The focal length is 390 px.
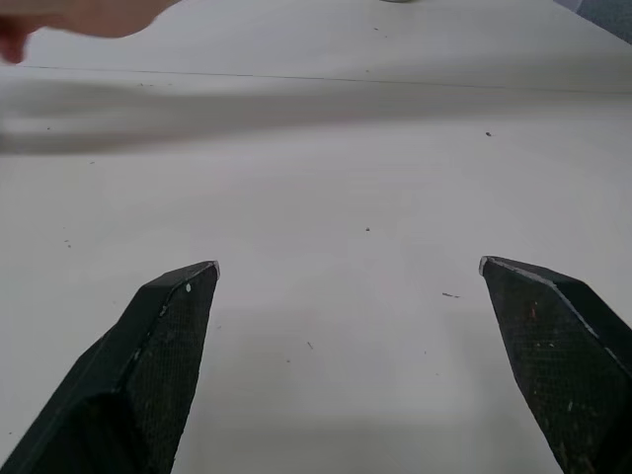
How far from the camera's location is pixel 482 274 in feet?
0.338

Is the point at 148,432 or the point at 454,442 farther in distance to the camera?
the point at 454,442

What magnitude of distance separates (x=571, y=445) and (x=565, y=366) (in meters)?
0.013

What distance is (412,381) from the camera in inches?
4.50

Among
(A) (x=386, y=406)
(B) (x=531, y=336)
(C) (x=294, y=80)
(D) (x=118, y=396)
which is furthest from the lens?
(C) (x=294, y=80)

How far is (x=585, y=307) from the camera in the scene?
68 mm

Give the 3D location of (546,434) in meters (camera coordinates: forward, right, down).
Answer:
(0.073, 0.045, 0.038)

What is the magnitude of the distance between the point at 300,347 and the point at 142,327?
0.207 ft

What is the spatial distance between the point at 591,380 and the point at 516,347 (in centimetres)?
2.2

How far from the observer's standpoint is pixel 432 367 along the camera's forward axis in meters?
0.117

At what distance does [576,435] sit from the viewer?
0.217 feet

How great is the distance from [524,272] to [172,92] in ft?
0.761

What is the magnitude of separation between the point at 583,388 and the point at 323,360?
0.069m

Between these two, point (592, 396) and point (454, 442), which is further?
point (454, 442)

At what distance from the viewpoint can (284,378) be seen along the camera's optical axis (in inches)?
4.40

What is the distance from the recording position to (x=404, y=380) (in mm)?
115

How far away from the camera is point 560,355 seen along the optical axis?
0.232 feet

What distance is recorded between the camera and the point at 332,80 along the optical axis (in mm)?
270

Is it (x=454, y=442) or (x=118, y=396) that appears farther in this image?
(x=454, y=442)

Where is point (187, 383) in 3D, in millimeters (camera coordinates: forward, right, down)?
(79, -25, 30)

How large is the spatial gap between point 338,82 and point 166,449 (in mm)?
250

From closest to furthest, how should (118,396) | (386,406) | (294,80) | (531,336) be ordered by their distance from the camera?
1. (118,396)
2. (531,336)
3. (386,406)
4. (294,80)

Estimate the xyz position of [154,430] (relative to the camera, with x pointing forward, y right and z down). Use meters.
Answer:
(0.065, -0.026, 0.032)
